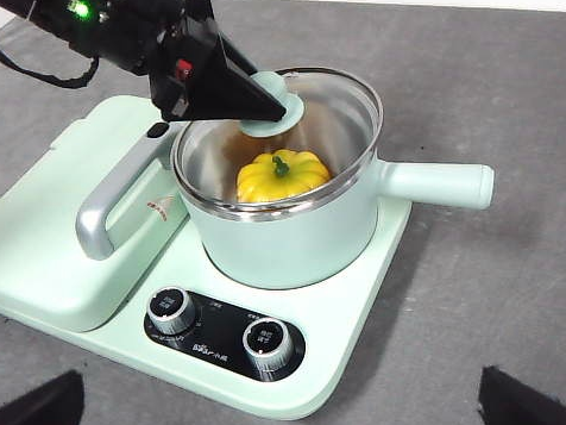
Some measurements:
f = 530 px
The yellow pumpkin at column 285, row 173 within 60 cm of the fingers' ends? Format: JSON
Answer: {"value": true}
